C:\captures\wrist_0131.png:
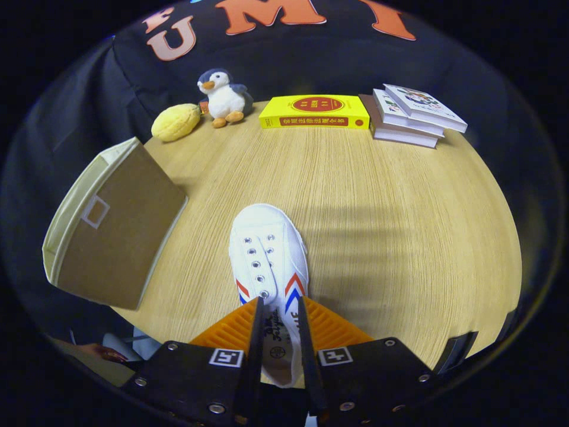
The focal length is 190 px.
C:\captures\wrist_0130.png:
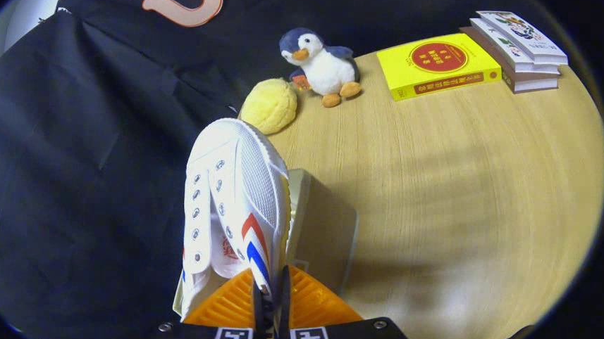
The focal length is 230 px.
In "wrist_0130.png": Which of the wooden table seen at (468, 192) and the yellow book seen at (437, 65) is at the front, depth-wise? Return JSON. {"result": "wooden table"}
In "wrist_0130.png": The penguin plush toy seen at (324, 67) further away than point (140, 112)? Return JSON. {"result": false}
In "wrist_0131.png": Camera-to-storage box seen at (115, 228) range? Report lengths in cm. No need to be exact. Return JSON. {"result_cm": 19}
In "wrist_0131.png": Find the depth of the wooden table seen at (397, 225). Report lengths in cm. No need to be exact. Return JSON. {"result_cm": 24}
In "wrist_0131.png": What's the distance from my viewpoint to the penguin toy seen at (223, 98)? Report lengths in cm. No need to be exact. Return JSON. {"result_cm": 43}
